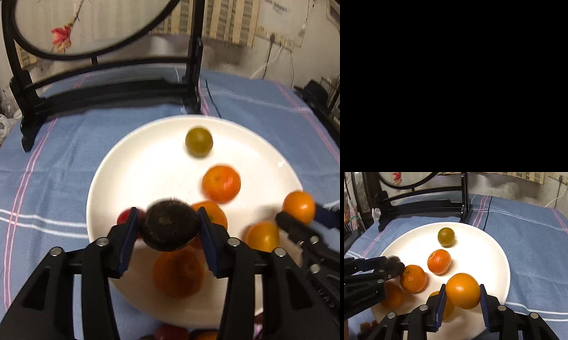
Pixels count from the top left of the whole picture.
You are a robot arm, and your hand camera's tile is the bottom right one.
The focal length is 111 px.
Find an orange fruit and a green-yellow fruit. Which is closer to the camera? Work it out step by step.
Orange fruit: at (463, 290), depth ~ 9.6 cm
Green-yellow fruit: at (446, 236), depth ~ 21.8 cm
Depths: 9.6 < 21.8
Closer: orange fruit
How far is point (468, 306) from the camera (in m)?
0.094
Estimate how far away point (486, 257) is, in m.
0.198
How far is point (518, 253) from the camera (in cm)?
22.2
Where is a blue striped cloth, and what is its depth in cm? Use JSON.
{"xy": [543, 248], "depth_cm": 22.6}
